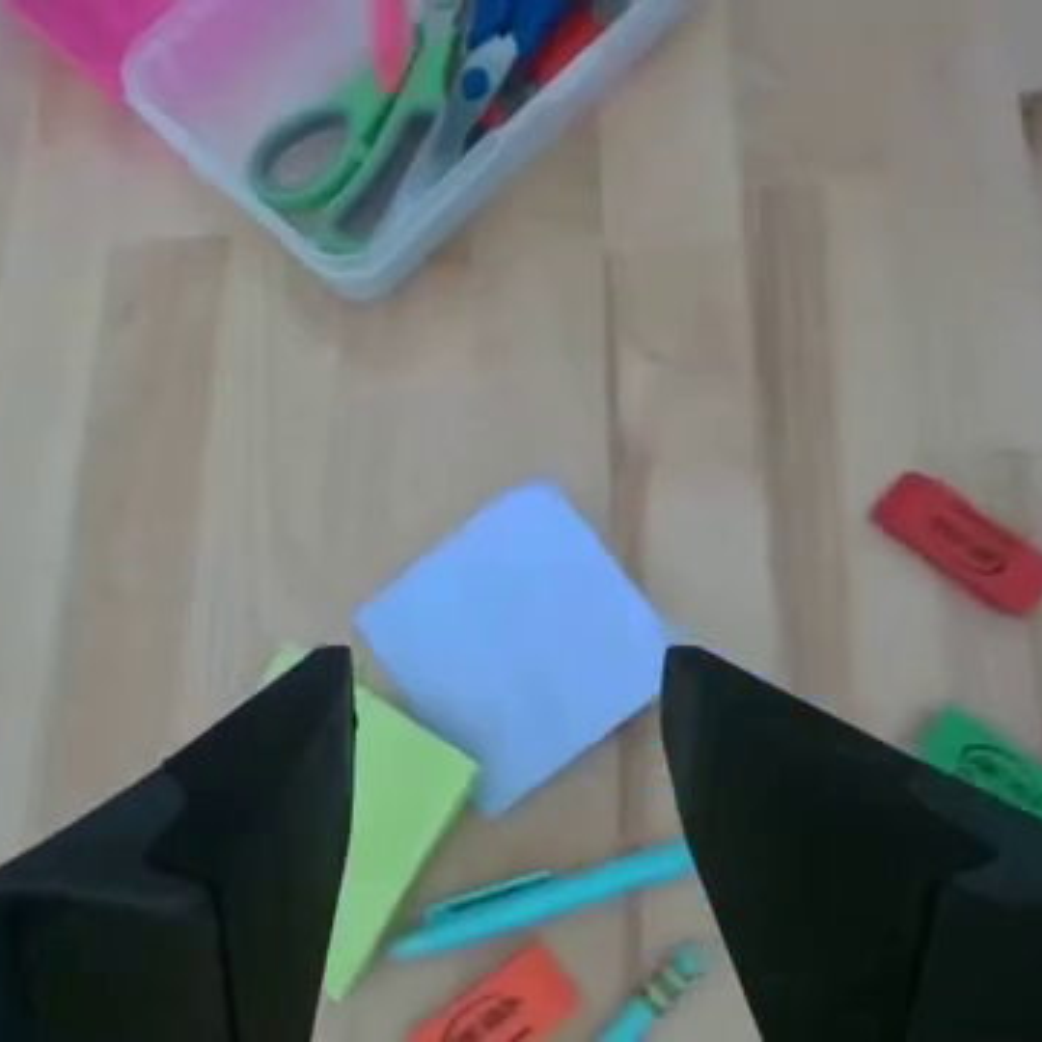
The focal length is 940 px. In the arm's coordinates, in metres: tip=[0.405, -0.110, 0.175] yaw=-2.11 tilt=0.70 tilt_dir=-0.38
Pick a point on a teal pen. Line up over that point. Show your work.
Teal pen: pixel (499, 910)
Spot straight below the gripper: (546, 796)
Error right in the image ≈ -0.014 m
Error up in the image ≈ -0.031 m
Image right, in the arm's axes = (cos(yaw), sin(yaw)) = (cos(-2.11), sin(-2.11)) = (-0.513, -0.858)
Image up, in the arm's axes = (-sin(yaw), cos(yaw)) = (0.858, -0.513)
Move = error right × image right + error up × image up = -0.014 × (-0.513, -0.858) + (-0.031) × (0.858, -0.513) = (-0.019, 0.028) m
Goal = tip + move = (0.405, -0.110) + (-0.019, 0.028) = (0.386, -0.082) m
Distance to move = √((-0.019)² + 0.028²) = 0.034 m
Already lined up (within 0.02 m)? 0.034 ≥ 0.02, so no
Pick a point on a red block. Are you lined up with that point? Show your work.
Red block: pixel (988, 560)
Spot straight below the gripper: (546, 796)
Error right in the image ≈ 0.130 m
Error up in the image ≈ 0.064 m
Image right, in the arm's axes = (cos(yaw), sin(yaw)) = (cos(-2.11), sin(-2.11)) = (-0.513, -0.858)
Image up, in the arm's axes = (-sin(yaw), cos(yaw)) = (0.858, -0.513)
Move = error right × image right + error up × image up = 0.130 × (-0.513, -0.858) + 0.064 × (0.858, -0.513) = (-0.012, -0.144) m
Goal = tip + move = (0.405, -0.110) + (-0.012, -0.144) = (0.393, -0.254) m
Distance to move = √((-0.012)² + (-0.144)²) = 0.144 m
Lined up (within 0.02 m)? 0.144 ≥ 0.02, so no
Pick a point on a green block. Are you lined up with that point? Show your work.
Green block: pixel (971, 751)
Spot straight below the gripper: (546, 796)
Error right in the image ≈ 0.116 m
Error up in the image ≈ 0.010 m
Image right, in the arm's axes = (cos(yaw), sin(yaw)) = (cos(-2.11), sin(-2.11)) = (-0.513, -0.858)
Image up, in the arm's axes = (-sin(yaw), cos(yaw)) = (0.858, -0.513)
Move = error right × image right + error up × image up = 0.116 × (-0.513, -0.858) + 0.010 × (0.858, -0.513) = (-0.051, -0.105) m
Goal = tip + move = (0.405, -0.110) + (-0.051, -0.105) = (0.354, -0.215) m
Distance to move = √((-0.051)² + (-0.105)²) = 0.117 m
Lined up (within 0.02 m)? 0.117 ≥ 0.02, so no
